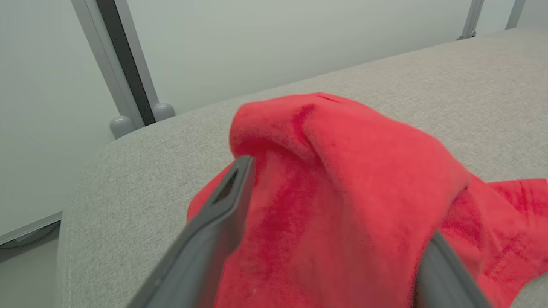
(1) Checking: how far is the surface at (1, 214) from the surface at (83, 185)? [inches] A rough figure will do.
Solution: Roughly 17 inches in a straight line.
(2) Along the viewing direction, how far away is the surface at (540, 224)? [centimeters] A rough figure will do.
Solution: 16 centimeters, roughly.
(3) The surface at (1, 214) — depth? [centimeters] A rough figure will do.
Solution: Estimated at 59 centimeters.
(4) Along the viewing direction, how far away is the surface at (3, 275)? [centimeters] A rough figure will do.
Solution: Looks like 64 centimeters.
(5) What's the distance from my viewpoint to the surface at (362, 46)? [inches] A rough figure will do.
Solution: 31 inches, roughly.
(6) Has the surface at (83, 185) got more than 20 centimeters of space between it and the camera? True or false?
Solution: True
